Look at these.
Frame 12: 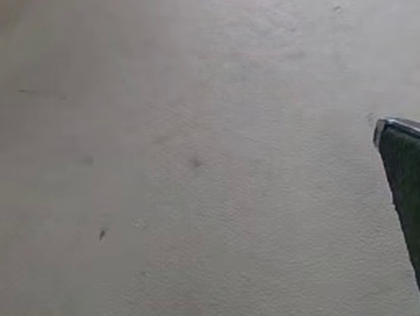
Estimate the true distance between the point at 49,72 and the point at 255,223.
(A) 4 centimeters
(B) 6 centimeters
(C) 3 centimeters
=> (B) 6 centimeters
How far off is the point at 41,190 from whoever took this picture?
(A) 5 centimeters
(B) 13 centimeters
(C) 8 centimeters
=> (B) 13 centimeters
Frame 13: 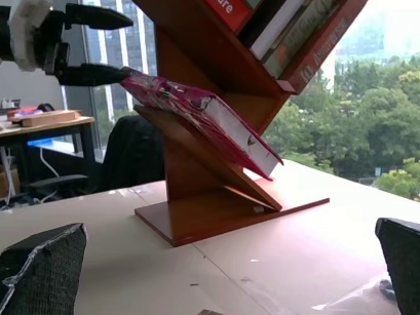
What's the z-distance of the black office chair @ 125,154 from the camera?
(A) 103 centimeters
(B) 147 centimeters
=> (A) 103 centimeters
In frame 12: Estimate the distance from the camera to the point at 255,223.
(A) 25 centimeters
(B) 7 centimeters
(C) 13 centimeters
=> (C) 13 centimeters
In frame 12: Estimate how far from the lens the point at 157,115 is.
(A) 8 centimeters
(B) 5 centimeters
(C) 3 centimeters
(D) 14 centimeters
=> (D) 14 centimeters
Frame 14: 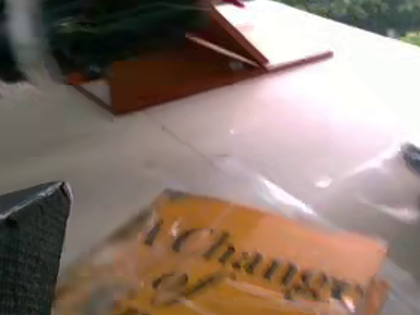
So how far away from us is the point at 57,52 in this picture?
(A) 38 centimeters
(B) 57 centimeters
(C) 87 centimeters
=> (A) 38 centimeters
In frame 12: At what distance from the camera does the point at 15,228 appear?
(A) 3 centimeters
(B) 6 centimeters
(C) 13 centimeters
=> (C) 13 centimeters
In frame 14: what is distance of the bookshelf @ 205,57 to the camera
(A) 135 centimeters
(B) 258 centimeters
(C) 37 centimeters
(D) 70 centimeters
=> (D) 70 centimeters
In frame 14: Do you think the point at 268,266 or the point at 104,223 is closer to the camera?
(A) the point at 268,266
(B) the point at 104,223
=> (A) the point at 268,266
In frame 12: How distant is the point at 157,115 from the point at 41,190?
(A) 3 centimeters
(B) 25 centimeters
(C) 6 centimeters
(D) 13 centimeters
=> (A) 3 centimeters
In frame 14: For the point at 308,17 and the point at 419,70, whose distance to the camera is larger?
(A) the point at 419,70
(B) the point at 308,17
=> (B) the point at 308,17
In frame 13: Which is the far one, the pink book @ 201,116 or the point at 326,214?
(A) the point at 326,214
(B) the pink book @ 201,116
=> (A) the point at 326,214
